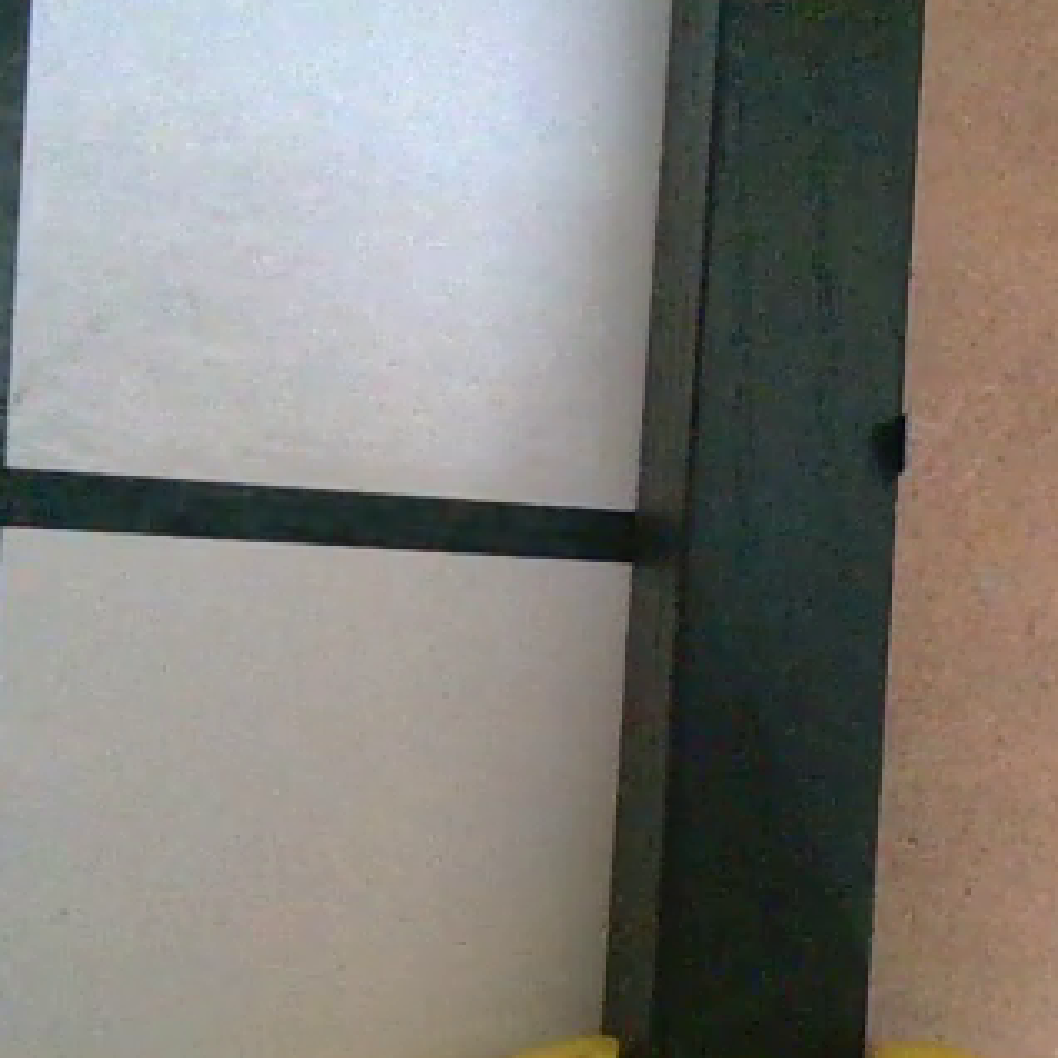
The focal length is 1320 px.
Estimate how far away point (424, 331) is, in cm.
9.5
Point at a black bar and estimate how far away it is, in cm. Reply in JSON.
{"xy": [773, 404], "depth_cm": 9.0}
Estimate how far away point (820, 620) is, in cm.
9.1
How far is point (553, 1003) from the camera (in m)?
0.097
